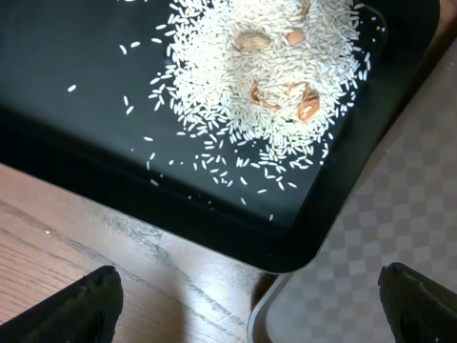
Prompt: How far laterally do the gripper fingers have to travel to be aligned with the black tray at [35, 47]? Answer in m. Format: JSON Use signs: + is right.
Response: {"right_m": -0.136}

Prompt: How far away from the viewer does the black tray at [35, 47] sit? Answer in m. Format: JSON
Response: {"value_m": 0.196}

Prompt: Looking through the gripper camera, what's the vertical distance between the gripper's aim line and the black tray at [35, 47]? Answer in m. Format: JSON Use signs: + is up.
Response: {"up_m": 0.058}

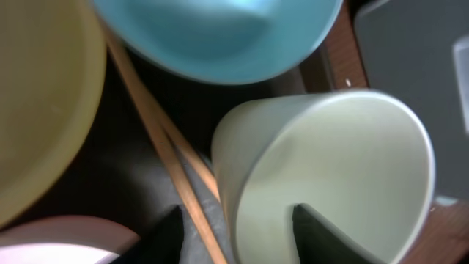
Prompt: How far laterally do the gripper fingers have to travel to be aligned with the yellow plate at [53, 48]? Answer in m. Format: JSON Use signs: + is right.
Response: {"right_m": -0.090}

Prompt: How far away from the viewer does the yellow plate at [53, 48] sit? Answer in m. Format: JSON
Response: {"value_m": 0.116}

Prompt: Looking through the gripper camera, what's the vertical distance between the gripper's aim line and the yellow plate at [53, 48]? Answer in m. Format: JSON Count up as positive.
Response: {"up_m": 0.058}

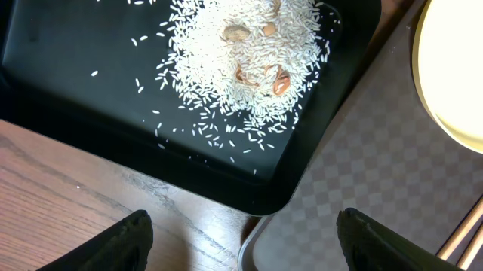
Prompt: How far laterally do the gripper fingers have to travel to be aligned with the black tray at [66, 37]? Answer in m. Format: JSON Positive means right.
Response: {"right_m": -0.143}

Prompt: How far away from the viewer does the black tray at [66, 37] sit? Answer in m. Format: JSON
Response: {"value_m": 0.196}

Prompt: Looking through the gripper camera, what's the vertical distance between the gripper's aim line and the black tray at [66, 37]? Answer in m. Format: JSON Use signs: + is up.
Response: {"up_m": 0.058}

